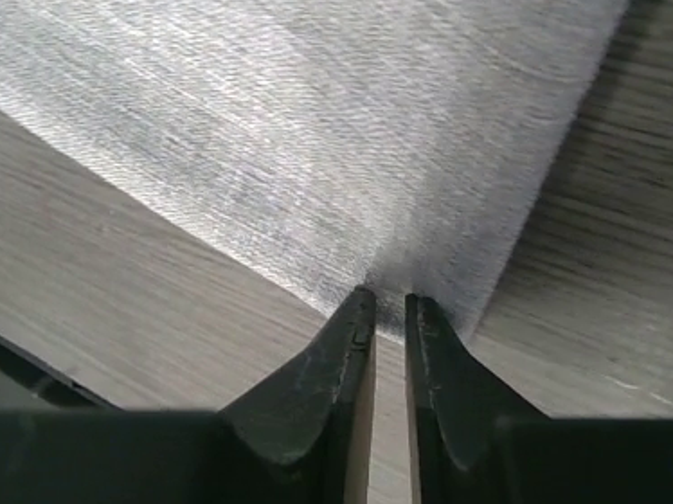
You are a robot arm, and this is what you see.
Pixel (x=197, y=78) closer than 3 inches to the lens?
A. No
B. Yes
A
how far away is pixel (x=391, y=387) from the camera in this shot
A. 11.7 inches
B. 7.1 inches
B
Pixel (x=314, y=101) or pixel (x=135, y=99), farther from camera?
A. pixel (x=314, y=101)
B. pixel (x=135, y=99)
B
Does the gap between the lens and pixel (x=576, y=272) exceed 10 inches?
A. No
B. Yes
A
Depth reading at pixel (x=348, y=0)?
A. 4.5 inches
B. 2.8 inches
A
Distance of pixel (x=574, y=130) from the lens?
A. 8.4 inches
B. 4.2 inches
B
Find the distance between pixel (x=135, y=99) and pixel (x=574, y=130).
A. 6.8 inches
B. 3.9 inches
B
